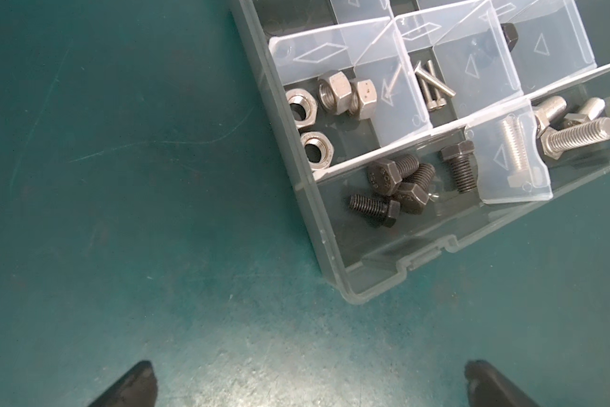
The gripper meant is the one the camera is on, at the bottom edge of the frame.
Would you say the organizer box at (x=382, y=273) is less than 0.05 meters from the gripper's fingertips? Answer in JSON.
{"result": false}
